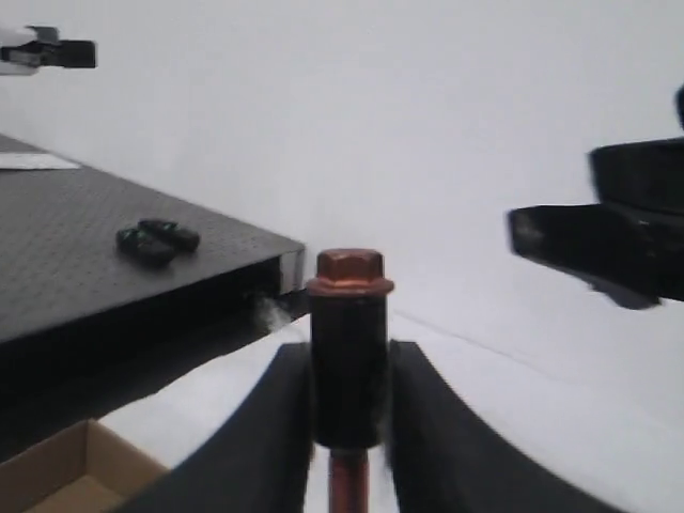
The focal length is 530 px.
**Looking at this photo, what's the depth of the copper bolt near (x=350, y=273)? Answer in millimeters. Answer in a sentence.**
Seen from the camera, the copper bolt near (x=350, y=273) lies at a depth of 108 millimeters.

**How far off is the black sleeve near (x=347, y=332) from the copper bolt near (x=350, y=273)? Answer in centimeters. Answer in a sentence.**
A straight line from the copper bolt near (x=350, y=273) to the black sleeve near (x=347, y=332) would be 1.2 centimeters long.

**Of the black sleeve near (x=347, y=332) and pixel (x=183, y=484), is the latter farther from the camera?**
No

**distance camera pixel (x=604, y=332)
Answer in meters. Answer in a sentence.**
The depth of pixel (x=604, y=332) is 0.605 meters.

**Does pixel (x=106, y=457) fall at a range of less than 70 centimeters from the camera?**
Yes

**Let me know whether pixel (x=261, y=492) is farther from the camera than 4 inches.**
No

